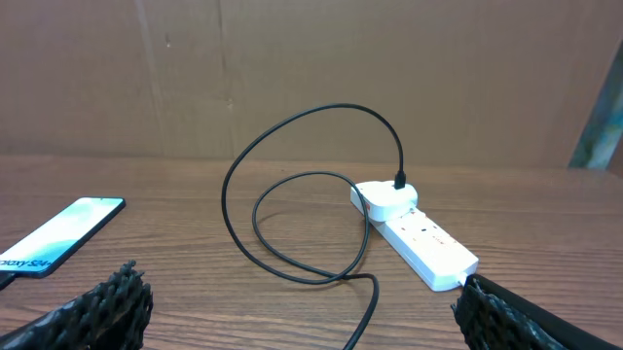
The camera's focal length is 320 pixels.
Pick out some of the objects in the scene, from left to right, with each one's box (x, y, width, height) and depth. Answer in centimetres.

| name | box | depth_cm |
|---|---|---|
| smartphone | [0, 197, 126, 81] | 36.8 |
| white charger adapter | [350, 181, 128, 111] | 33.9 |

